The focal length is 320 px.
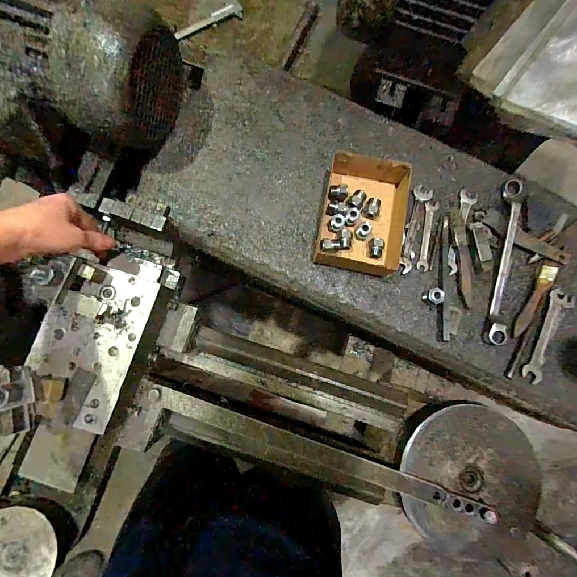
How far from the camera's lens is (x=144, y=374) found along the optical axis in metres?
0.420

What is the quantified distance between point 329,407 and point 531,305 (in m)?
0.340

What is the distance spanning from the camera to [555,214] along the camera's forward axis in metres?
0.512

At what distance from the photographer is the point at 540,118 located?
422 millimetres

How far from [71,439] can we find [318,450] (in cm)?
30.2

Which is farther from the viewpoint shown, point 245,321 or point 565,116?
point 245,321

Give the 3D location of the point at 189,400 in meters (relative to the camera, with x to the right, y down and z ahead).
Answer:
(-0.126, 0.142, 0.409)

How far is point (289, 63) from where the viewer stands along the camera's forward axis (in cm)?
65.7

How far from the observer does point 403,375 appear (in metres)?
0.589

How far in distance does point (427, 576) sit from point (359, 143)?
5.118 ft

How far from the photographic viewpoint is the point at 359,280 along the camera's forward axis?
1.592 ft

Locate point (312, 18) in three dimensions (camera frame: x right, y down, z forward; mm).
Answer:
(50, -568, 677)

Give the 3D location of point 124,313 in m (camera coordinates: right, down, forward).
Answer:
(-0.191, 0.029, 0.376)

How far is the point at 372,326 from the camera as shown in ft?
1.564

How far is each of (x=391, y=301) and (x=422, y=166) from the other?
0.227 m

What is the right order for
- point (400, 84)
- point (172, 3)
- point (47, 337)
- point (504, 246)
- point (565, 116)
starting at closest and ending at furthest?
point (47, 337)
point (565, 116)
point (504, 246)
point (400, 84)
point (172, 3)

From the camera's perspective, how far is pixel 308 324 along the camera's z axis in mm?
591

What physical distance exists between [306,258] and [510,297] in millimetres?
315

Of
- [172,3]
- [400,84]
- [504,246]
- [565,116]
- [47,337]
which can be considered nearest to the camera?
[47,337]

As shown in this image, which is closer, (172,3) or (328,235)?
(328,235)

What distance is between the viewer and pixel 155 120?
492 millimetres

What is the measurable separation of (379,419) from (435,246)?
27.2 centimetres

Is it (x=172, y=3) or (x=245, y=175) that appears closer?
(x=245, y=175)
